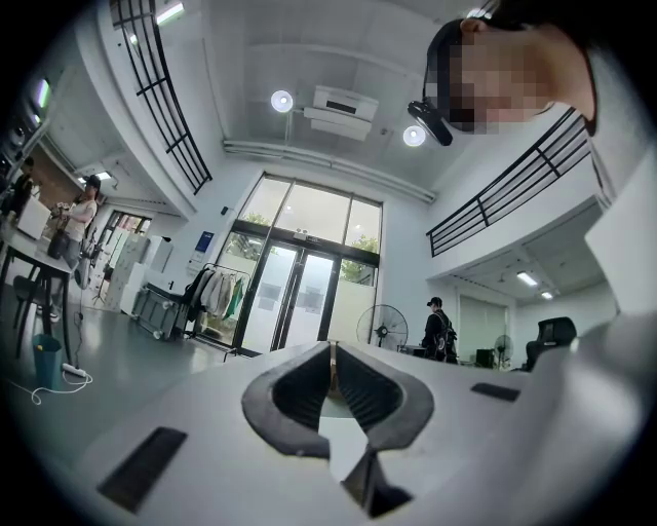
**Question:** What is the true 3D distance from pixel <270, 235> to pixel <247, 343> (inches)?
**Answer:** Looks like 89.1 in.

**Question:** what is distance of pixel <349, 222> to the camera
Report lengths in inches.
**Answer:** I'd estimate 149.4 in.

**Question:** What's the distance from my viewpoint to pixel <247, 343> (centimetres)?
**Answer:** Approximately 253.8 cm.

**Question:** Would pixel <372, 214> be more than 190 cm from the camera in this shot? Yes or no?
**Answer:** Yes.

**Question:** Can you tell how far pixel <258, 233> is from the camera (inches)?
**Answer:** Pixel <258, 233> sits about 127.5 in away.

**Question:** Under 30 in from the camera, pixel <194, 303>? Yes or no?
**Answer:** No.

